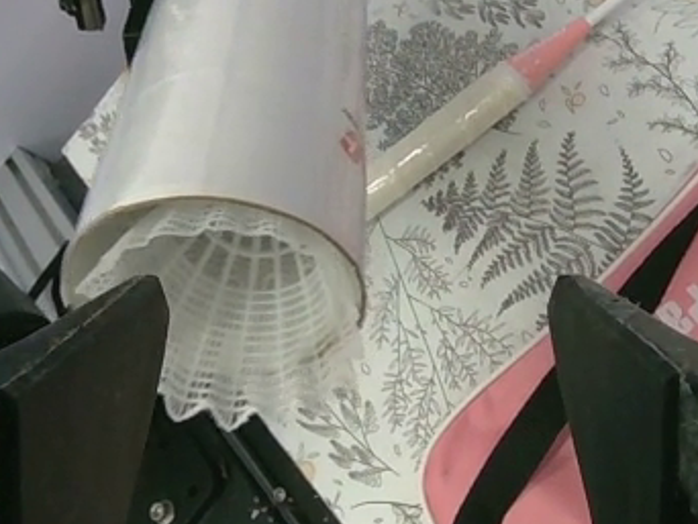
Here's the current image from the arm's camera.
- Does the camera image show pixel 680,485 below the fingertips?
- yes
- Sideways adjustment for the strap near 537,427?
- right by 7.4 centimetres
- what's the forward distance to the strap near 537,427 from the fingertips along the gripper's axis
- 5.6 centimetres
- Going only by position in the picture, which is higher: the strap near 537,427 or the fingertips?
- the fingertips
